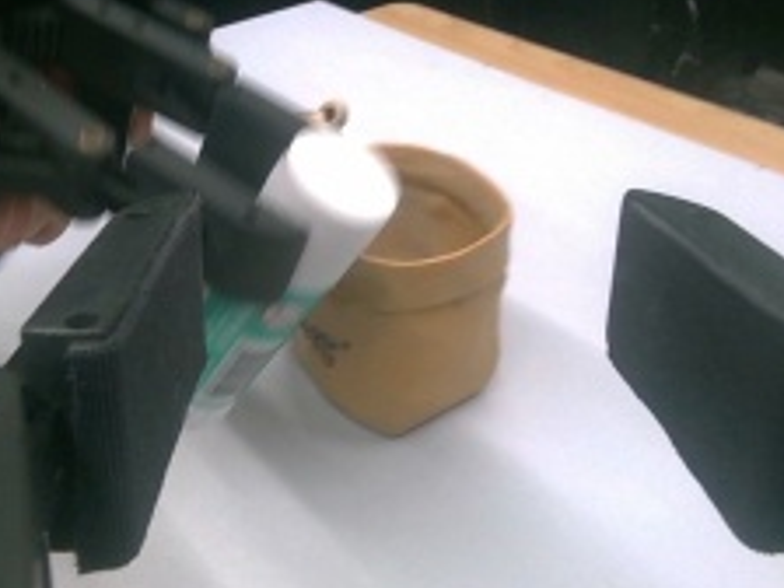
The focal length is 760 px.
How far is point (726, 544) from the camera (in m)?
0.229
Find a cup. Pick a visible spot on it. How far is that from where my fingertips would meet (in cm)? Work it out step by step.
Where the fingertips would meet: at (386, 240), depth ≈ 11.2 cm
Cup: at (418, 285), depth ≈ 23.1 cm
Forward = object depth - fingertip depth = 23.1 - 11.2 = 11.9 cm
Right of the fingertips ≈ 1.9 cm
Down from the fingertips ≈ 2.1 cm
Distance = sqrt(forward^2 + right^2 + down^2) = sqrt(11.9^2 + 1.9^2 + 2.1^2) = 12.2 cm
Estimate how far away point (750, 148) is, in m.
0.469
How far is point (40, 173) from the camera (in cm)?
14.9
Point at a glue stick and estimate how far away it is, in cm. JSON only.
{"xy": [337, 194], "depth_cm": 16.1}
